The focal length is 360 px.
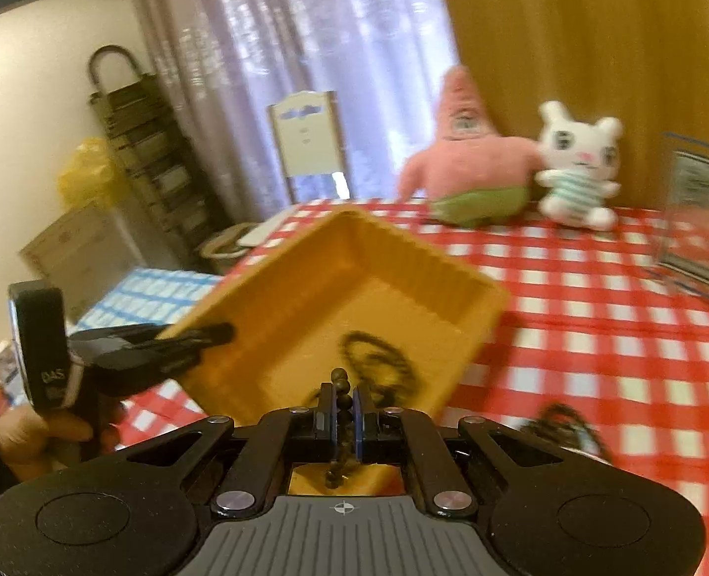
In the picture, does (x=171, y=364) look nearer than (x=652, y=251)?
Yes

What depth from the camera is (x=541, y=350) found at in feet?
1.083

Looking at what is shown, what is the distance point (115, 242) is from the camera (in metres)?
1.461

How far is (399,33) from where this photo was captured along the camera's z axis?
1.203 meters

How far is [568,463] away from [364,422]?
0.054m

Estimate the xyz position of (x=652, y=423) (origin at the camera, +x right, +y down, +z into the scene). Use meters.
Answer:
(0.255, 0.110, 0.224)

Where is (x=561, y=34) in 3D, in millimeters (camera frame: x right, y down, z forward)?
(308, -379, 390)

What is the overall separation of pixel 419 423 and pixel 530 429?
22.7 centimetres

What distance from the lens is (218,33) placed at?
1.444 metres

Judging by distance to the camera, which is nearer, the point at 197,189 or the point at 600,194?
the point at 600,194

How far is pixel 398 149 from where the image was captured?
1505 mm

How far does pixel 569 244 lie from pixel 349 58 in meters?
1.294

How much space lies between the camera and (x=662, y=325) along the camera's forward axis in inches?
11.74

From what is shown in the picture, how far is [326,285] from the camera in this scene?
1.368 ft

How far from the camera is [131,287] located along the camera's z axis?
1374mm

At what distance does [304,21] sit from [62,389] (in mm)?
1641

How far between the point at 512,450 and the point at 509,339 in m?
0.305

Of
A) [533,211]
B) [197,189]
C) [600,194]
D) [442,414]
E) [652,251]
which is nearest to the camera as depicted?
[442,414]

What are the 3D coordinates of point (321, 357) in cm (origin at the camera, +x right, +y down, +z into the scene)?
(-3.2, 6.7, 35.9)

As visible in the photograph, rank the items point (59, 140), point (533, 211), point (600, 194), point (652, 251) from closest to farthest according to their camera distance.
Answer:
point (652, 251)
point (600, 194)
point (533, 211)
point (59, 140)

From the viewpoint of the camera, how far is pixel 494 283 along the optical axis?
353 millimetres

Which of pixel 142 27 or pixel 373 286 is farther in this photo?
pixel 142 27

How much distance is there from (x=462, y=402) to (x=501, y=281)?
0.605 ft
